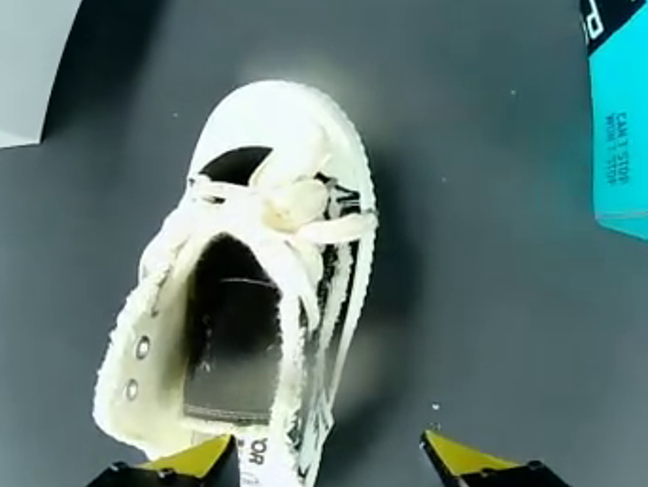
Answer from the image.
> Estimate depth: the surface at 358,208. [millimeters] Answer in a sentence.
Relative to the camera, the surface at 358,208 sits at a depth of 180 mm.
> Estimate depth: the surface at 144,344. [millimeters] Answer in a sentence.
Relative to the camera, the surface at 144,344 sits at a depth of 144 mm.
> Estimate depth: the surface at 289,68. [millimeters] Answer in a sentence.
Relative to the camera, the surface at 289,68 sits at a depth of 227 mm.
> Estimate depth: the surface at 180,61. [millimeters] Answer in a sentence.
Relative to the camera, the surface at 180,61 sits at a depth of 229 mm.
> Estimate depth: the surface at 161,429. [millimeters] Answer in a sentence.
Relative to the camera, the surface at 161,429 sits at a depth of 151 mm.
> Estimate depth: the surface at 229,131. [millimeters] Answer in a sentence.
Relative to the camera, the surface at 229,131 sits at a depth of 177 mm.
